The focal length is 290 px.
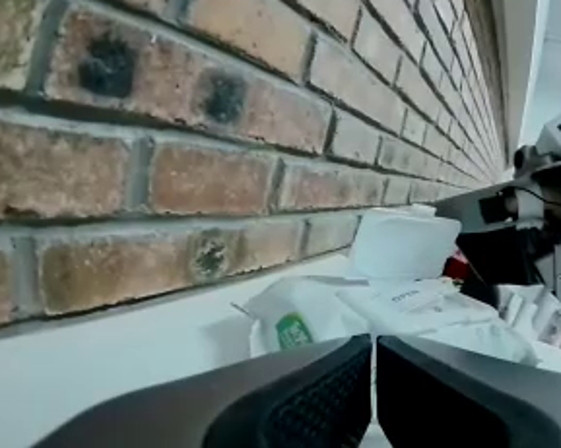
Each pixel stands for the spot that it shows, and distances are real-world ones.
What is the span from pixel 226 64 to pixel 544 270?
281mm

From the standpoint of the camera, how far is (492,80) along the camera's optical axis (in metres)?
0.90

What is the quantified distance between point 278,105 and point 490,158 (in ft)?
6.36

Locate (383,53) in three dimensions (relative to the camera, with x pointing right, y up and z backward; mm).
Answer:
(118, 215, -314)

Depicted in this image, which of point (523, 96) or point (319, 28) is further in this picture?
point (523, 96)

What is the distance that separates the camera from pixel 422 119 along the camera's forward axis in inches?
18.71

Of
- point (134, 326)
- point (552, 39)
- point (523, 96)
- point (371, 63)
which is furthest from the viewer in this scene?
point (552, 39)

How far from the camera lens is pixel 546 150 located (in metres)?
0.17

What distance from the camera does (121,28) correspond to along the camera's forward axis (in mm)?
140

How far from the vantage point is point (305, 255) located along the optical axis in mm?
345

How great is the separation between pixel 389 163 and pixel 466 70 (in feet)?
1.52

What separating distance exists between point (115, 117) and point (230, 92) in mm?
80

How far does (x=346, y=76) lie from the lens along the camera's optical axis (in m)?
0.28

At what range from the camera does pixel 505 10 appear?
54.5 centimetres

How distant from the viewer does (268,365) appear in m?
0.09

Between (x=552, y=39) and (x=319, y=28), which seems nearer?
(x=319, y=28)

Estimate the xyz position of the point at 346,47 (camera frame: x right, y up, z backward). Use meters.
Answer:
(0.059, 0.182, -0.266)

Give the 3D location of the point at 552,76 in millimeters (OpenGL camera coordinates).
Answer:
(3740, 2136, -2671)

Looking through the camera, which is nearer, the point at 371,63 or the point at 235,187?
the point at 235,187

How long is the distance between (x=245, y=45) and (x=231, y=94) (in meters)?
0.04

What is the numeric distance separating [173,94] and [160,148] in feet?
0.11

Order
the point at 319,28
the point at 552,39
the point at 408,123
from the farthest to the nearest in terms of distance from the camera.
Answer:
the point at 552,39, the point at 408,123, the point at 319,28

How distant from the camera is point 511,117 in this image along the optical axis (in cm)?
150.4
